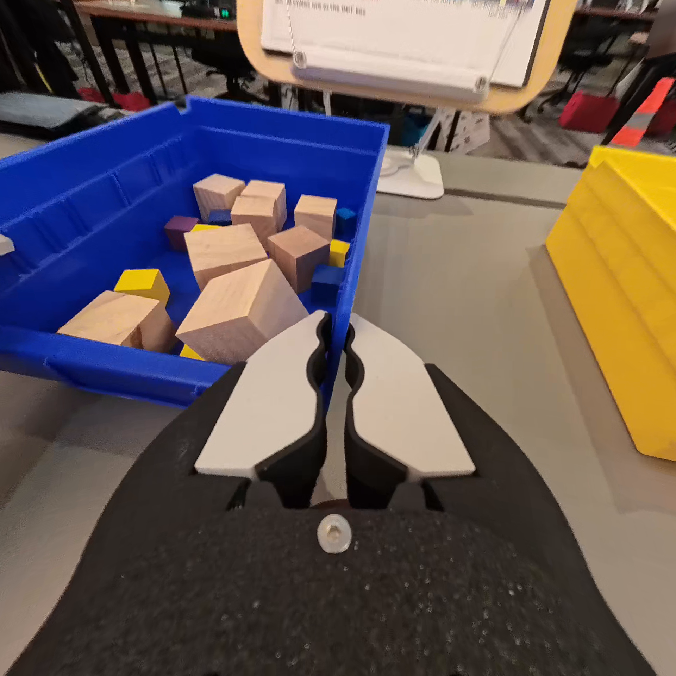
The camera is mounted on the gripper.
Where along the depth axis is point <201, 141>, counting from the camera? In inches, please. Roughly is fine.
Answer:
Approximately 12 inches.
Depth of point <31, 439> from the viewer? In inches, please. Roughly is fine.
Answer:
Approximately 7 inches.
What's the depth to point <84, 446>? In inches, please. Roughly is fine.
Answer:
Approximately 7 inches.
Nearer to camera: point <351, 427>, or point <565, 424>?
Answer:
Point <351, 427>.
